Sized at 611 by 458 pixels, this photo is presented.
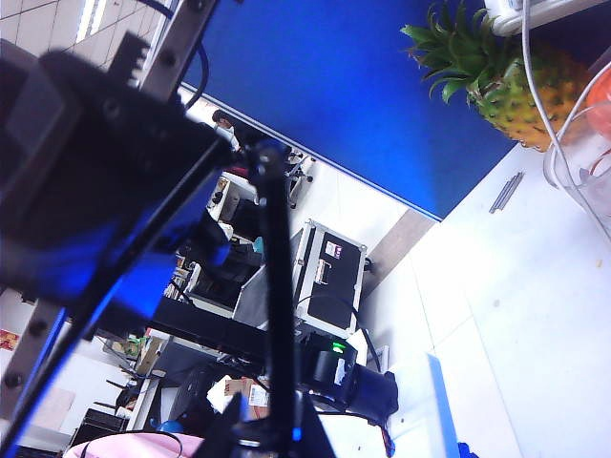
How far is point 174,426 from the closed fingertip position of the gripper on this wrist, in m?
3.120

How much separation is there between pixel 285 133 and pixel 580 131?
33.6 cm

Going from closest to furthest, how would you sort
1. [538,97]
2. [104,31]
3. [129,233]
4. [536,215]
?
1. [129,233]
2. [538,97]
3. [536,215]
4. [104,31]

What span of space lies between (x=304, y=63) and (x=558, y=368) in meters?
0.418

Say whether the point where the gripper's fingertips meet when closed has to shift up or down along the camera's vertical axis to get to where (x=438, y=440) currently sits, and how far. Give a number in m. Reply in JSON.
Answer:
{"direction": "down", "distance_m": 0.195}

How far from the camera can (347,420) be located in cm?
66.5

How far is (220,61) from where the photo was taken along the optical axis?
0.525 m

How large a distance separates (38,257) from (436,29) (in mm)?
440

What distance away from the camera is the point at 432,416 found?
0.501m

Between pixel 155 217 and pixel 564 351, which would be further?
pixel 564 351

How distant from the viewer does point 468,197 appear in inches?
24.69

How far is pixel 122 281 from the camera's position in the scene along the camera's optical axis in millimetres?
117

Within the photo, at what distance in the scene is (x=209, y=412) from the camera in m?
2.817

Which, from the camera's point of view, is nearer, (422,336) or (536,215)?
(536,215)

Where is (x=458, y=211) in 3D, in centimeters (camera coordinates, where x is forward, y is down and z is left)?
(63.4, -2.4, -21.5)

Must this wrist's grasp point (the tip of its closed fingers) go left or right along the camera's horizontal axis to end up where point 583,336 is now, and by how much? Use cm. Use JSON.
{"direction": "right", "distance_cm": 24.7}

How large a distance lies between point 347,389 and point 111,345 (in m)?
3.489

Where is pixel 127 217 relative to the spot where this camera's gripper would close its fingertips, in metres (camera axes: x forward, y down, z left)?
(0.008, -0.040, 0.035)

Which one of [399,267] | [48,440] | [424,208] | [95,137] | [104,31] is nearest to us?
[95,137]

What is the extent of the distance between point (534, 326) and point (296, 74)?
385mm

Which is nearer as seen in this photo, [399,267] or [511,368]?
[511,368]

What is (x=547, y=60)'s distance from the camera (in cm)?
43.6

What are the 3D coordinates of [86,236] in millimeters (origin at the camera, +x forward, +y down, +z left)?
(92, 2, 47)

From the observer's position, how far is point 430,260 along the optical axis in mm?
2076

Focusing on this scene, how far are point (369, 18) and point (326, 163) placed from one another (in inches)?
7.64

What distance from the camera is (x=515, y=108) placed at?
1.488 feet

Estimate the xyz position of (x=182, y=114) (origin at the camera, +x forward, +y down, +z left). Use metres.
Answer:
(0.141, -0.037, 0.042)
